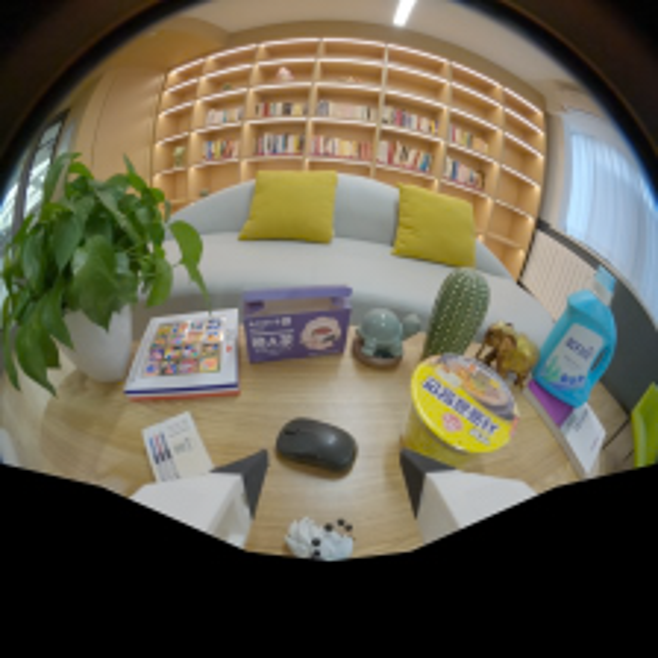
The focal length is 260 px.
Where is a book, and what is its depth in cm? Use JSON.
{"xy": [186, 353], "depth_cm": 36.1}
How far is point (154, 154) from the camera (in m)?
1.532
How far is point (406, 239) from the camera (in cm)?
99.5
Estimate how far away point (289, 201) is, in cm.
100.4
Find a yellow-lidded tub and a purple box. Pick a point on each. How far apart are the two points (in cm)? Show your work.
Yellow-lidded tub: pixel (462, 403), depth: about 23.9 cm
Purple box: pixel (295, 324), depth: about 37.4 cm
Offset in the image plane: about 21.0 cm
Depth offset = 37.4 - 23.9 = 13.5 cm
Straight-line distance = sqrt(offset in the image plane^2 + depth offset^2) = sqrt(21.0^2 + 13.5^2) = 25.0 cm
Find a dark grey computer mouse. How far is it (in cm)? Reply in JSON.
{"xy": [315, 445], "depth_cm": 26.0}
